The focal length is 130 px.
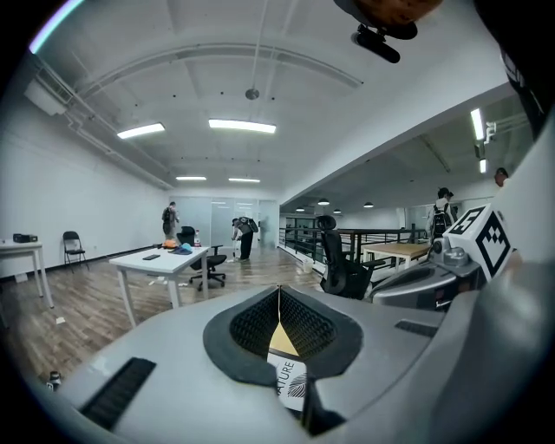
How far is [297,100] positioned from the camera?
2.14 m

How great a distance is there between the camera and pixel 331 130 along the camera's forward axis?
7.794ft

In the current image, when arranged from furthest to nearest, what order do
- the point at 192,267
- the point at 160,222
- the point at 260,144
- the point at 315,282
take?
the point at 160,222 → the point at 260,144 → the point at 315,282 → the point at 192,267

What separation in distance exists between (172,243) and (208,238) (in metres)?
4.59

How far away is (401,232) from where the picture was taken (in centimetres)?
237.2

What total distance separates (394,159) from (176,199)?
9.04 metres

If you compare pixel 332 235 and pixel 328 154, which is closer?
pixel 332 235

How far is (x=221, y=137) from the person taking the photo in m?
3.39

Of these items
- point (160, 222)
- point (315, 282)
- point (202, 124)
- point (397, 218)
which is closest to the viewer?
point (315, 282)

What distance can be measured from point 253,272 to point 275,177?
4764 millimetres

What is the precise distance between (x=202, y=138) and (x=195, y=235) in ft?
11.96

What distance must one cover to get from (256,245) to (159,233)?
4.38 meters

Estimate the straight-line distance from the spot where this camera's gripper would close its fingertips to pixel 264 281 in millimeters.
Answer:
2552

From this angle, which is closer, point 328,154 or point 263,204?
point 328,154

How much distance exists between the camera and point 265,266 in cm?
334.1

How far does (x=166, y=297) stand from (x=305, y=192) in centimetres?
412.1

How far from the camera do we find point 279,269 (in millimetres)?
3155

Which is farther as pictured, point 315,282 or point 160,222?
point 160,222

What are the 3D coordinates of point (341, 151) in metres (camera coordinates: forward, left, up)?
(2.156, -1.177, 1.327)

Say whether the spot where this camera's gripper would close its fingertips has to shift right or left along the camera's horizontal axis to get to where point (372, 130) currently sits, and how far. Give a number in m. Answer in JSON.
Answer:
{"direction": "right", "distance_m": 1.355}

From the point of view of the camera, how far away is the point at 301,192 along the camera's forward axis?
415.3 cm

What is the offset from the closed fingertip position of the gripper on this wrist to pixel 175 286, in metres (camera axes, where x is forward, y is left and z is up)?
(0.597, 0.713, -0.392)

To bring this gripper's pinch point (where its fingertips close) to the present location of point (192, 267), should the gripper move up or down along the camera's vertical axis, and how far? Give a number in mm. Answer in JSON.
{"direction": "down", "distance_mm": 731}

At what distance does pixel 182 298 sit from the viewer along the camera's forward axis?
146.0cm

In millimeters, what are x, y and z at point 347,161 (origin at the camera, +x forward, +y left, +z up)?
(2025, -1202, 1053)

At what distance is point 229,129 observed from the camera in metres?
3.08

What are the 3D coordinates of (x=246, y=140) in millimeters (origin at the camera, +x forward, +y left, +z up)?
(3615, 987, 2534)
